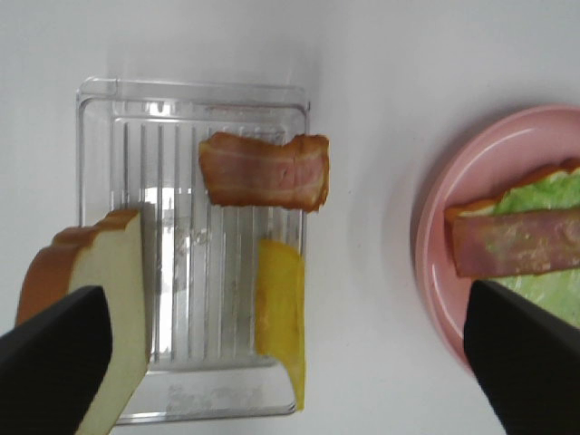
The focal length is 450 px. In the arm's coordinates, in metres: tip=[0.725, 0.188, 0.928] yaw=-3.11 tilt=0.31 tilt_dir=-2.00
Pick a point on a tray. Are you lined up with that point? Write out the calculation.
Tray: at (141, 129)
Going straight down, the gripper lands at: (242, 218)
Gap right in the image ≈ -0.068 m
Gap up in the image ≈ 0.061 m
Image right, in the arm's axes = (cos(yaw), sin(yaw)) = (cos(-3.11), sin(-3.11)) = (-1.000, -0.032)
Image up, in the arm's axes = (-sin(yaw), cos(yaw)) = (0.032, -1.000)
Move = gap right × image right + gap up × image up = -0.068 × (-1.000, -0.032) + 0.061 × (0.032, -1.000) = (0.070, -0.059) m
New position = tip + move = (0.725, 0.188) + (0.070, -0.059) = (0.795, 0.129) m
Distance to move = √(0.070² + (-0.059)²) = 0.092 m
Lined up (within 0.02 m)? 0.092 ≥ 0.02, so no
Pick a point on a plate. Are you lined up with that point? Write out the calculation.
Plate: at (535, 138)
Going straight down, the gripper lands at: (242, 218)
Gap right in the image ≈ 0.215 m
Gap up in the image ≈ 0.061 m
Image right, in the arm's axes = (cos(yaw), sin(yaw)) = (cos(-3.11), sin(-3.11)) = (-1.000, -0.032)
Image up, in the arm's axes = (-sin(yaw), cos(yaw)) = (0.032, -1.000)
Move = gap right × image right + gap up × image up = 0.215 × (-1.000, -0.032) + 0.061 × (0.032, -1.000) = (-0.213, -0.068) m
New position = tip + move = (0.725, 0.188) + (-0.213, -0.068) = (0.512, 0.120) m
Distance to move = √((-0.213)² + (-0.068)²) = 0.224 m
Lined up (within 0.02 m)? 0.224 ≥ 0.02, so no
